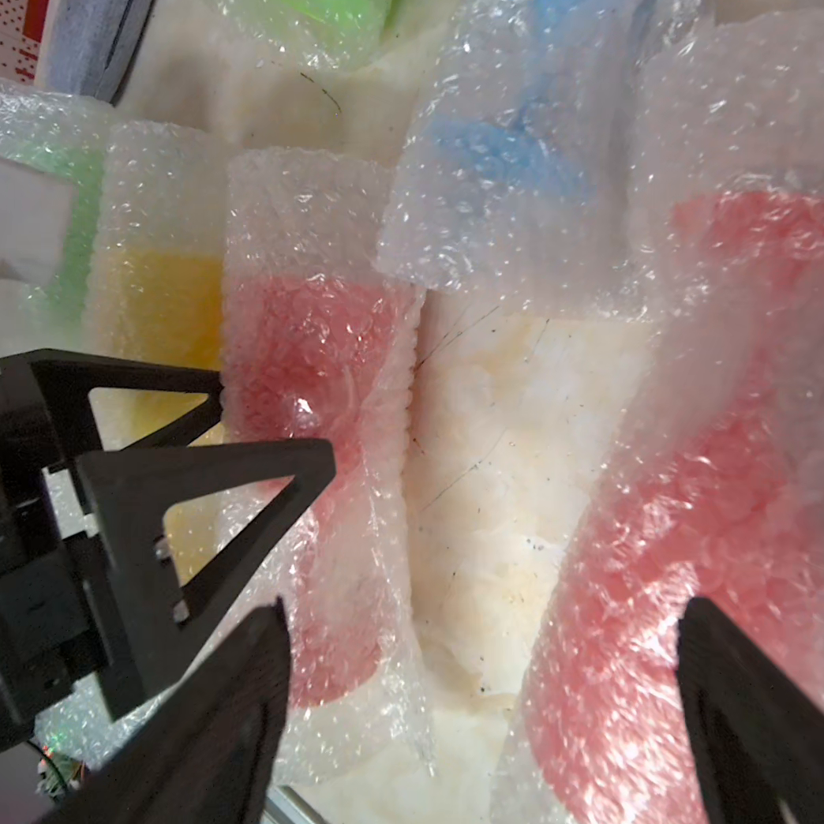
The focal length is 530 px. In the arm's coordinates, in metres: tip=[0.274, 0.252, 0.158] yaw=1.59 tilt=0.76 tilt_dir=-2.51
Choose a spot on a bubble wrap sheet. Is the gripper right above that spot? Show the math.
Bubble wrap sheet: at (814, 122)
Spot straight below the gripper: (590, 563)
Error right in the image ~ 0.062 m
Error up in the image ~ 0.113 m
Image right, in the arm's axes = (cos(yaw), sin(yaw)) = (cos(1.59), sin(1.59)) = (-0.019, 1.000)
Image up, in the arm's axes = (-sin(yaw), cos(yaw)) = (-1.000, -0.019)
Move = error right * image right + error up * image up = 0.062 * (-0.019, 1.000) + 0.113 * (-1.000, -0.019) = (-0.114, 0.060) m
Goal = tip + move = (0.274, 0.252) + (-0.114, 0.060) = (0.160, 0.312) m
Length of the move = sqrt((-0.114)**2 + 0.060**2) = 0.129 m
Lined up (within 0.02 m)? 0.129 >= 0.02, so no
